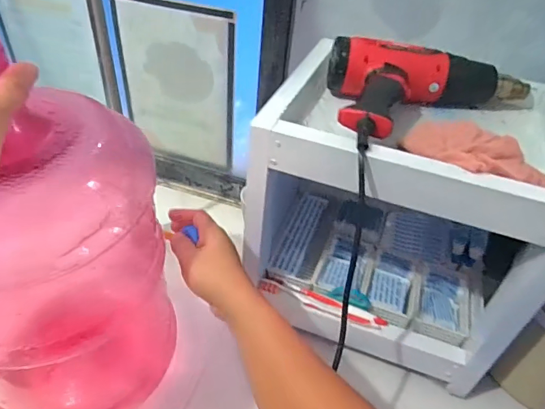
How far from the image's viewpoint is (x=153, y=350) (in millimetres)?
571

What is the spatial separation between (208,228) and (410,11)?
0.448m

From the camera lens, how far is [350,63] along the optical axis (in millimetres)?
549

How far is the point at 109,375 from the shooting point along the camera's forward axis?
1.750 ft

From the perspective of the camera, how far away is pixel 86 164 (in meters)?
0.370

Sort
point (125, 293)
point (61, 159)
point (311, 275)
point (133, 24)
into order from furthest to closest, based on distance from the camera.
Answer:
point (133, 24), point (311, 275), point (125, 293), point (61, 159)

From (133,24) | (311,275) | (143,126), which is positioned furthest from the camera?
(143,126)

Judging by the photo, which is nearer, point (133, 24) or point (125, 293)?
point (125, 293)

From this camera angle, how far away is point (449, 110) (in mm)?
584

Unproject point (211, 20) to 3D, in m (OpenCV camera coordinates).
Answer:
(-0.100, -0.301, 0.689)

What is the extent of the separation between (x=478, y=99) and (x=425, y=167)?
234 mm

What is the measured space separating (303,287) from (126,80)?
521 millimetres

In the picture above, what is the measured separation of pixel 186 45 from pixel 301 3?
0.209 meters

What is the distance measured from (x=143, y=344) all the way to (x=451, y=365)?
16.54 inches

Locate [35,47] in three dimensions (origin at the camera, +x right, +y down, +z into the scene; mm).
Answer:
(-470, -310, 826)

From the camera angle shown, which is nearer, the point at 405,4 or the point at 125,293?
the point at 125,293

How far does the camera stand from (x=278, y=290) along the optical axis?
2.068 ft

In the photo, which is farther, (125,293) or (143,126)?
(143,126)

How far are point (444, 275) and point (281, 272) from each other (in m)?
0.257

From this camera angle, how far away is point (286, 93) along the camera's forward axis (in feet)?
1.688

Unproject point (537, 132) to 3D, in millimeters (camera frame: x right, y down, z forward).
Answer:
(342, -94, 552)

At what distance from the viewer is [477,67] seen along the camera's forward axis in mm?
555

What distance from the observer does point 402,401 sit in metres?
0.611
